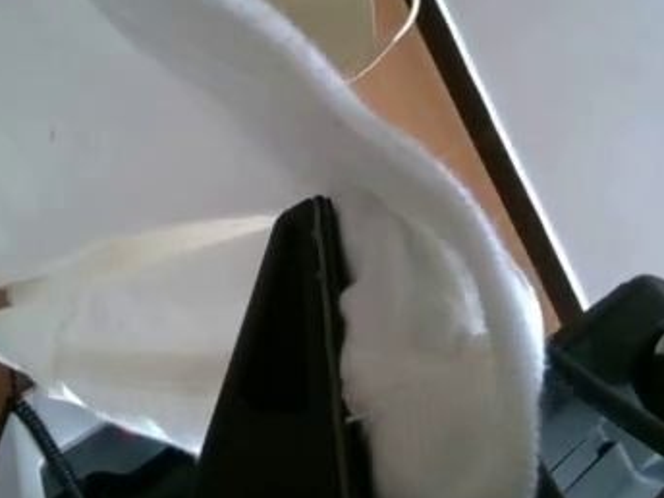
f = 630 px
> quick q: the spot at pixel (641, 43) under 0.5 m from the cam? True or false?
false
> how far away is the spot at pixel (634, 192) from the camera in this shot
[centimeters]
140.2 cm
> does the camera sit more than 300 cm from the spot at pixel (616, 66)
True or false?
false
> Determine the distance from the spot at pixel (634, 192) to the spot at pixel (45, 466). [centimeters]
125.6 cm
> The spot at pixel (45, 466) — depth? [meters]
0.832 m
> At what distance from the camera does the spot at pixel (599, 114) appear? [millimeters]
1362 mm
